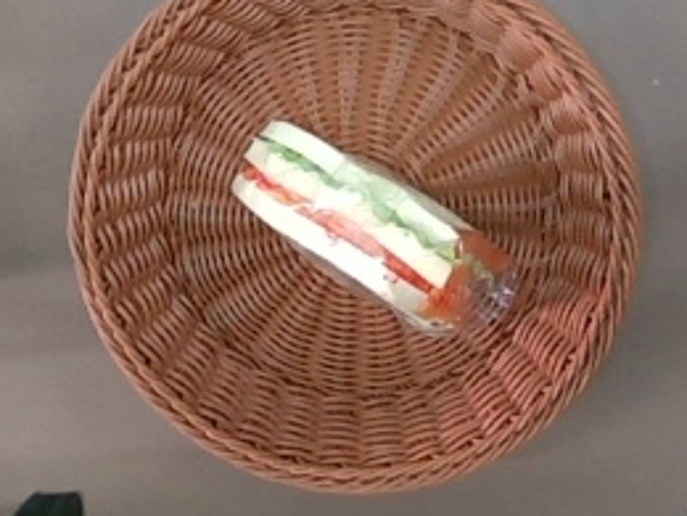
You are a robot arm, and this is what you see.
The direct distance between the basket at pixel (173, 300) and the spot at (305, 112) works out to 0.129 metres.
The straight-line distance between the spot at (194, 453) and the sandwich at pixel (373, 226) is 0.221 metres.
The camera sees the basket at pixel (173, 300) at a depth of 0.594 metres.
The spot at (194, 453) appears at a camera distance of 0.638 metres.
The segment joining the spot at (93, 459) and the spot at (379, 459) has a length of 0.181 metres.
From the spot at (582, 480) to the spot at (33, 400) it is 0.327 metres.
